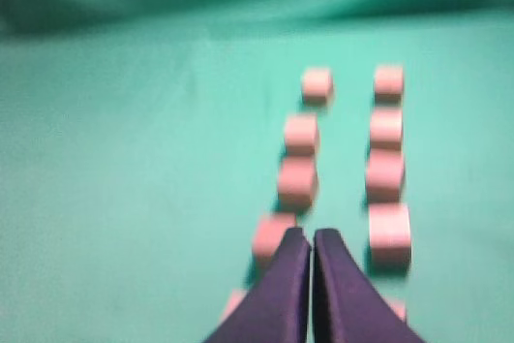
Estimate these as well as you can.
Width-wise, the cubes comes in at 3.0 centimetres.
The estimated length of the cubes is 4.3 centimetres.
The camera sees the table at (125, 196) at a depth of 44.6 centimetres.
